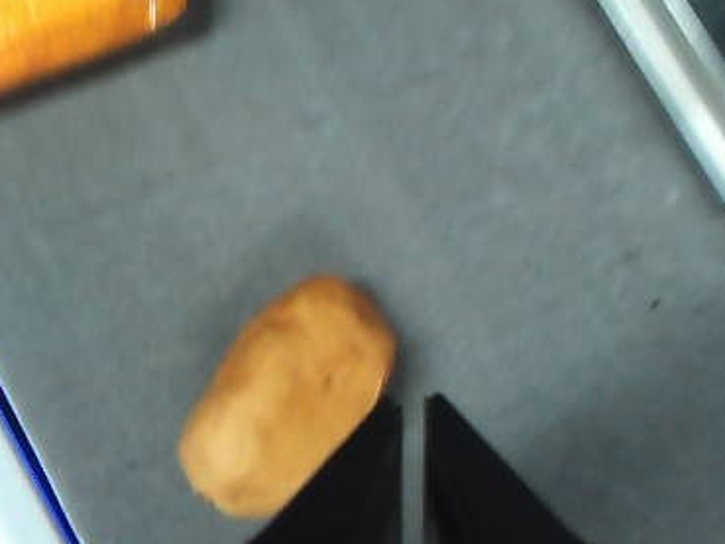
<question>How far off is the corn cob seen at <10, 14> from whoever took this picture? Use centimetres.</question>
<answer>32.6</answer>
<question>Along the camera's optical axis, how much farther is the surface at <635, 309> than the surface at <34, 385>? Use centimetres.</question>
<answer>6.0</answer>
<question>Give me the depth of the surface at <134, 0>. Use centimetres.</question>
<answer>34.1</answer>
<question>What's the camera depth reading for the surface at <617, 105>? Use centimetres.</question>
<answer>41.9</answer>
<question>Are the camera and the surface at <507, 413> less than 92 cm apart? Answer yes or no.</question>
<answer>Yes.</answer>
<question>Between the surface at <134, 0> and the corn cob seen at <10, 14>, what's the distance? Use centimetres.</question>
<answer>4.4</answer>
<question>Seen from the camera, which is farther off, the surface at <458, 397> or the surface at <380, 529>?</question>
<answer>surface at <458, 397></answer>
